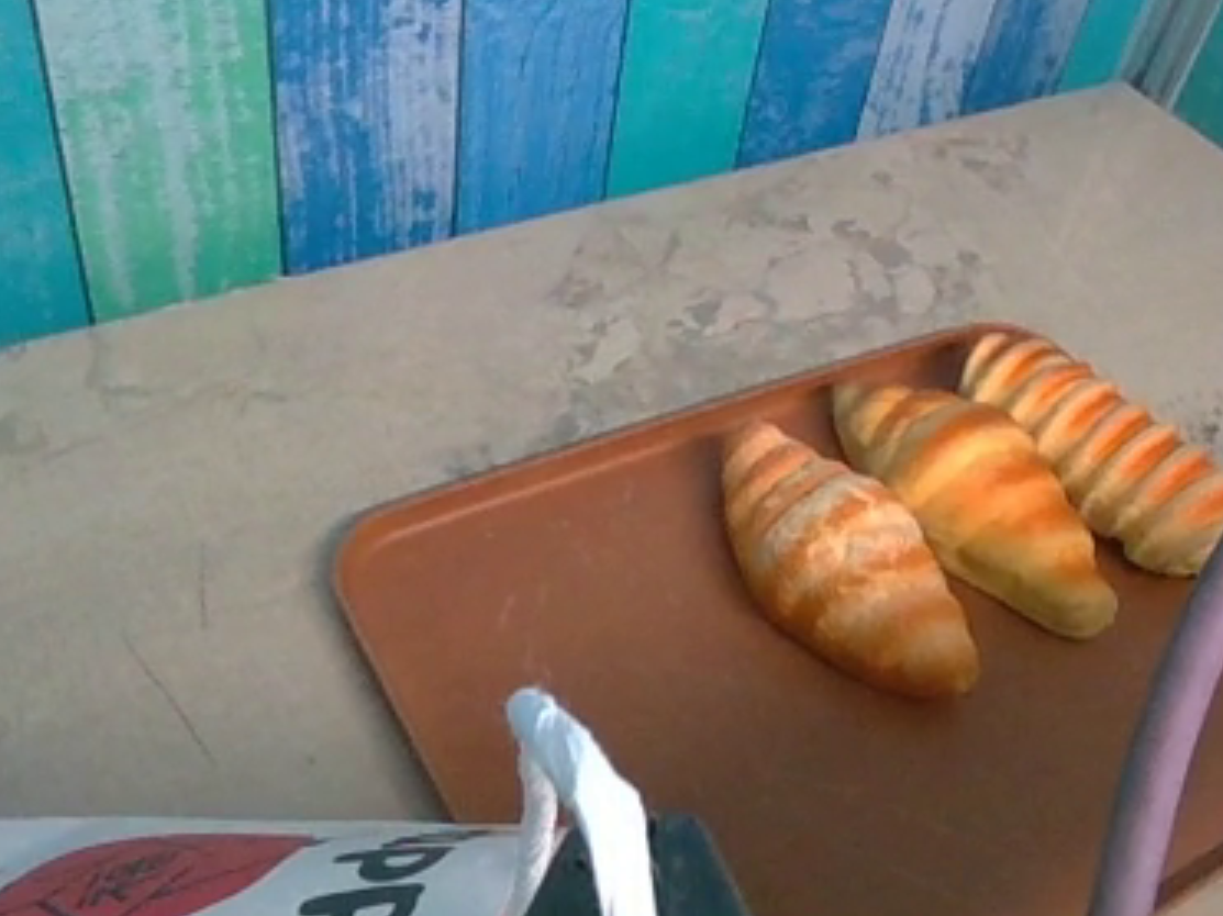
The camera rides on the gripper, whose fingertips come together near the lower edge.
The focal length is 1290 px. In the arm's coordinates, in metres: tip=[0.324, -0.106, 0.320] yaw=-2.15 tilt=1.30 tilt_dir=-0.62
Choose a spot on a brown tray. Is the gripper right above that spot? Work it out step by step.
Brown tray: pixel (558, 640)
Going straight down, the gripper lands: below the image
Error right in the image ≈ 0.009 m
Error up in the image ≈ 0.257 m
Image right, in the arm's axes = (cos(yaw), sin(yaw)) = (cos(-2.15), sin(-2.15)) = (-0.547, -0.837)
Image up, in the arm's axes = (-sin(yaw), cos(yaw)) = (0.837, -0.547)
Move = error right × image right + error up × image up = 0.009 × (-0.547, -0.837) + 0.257 × (0.837, -0.547) = (0.210, -0.148) m
Goal = tip + move = (0.324, -0.106) + (0.210, -0.148) = (0.534, -0.254) m
Length of the move = √(0.210² + (-0.148)²) = 0.257 m
Lined up (within 0.02 m)? 0.257 ≥ 0.02, so no
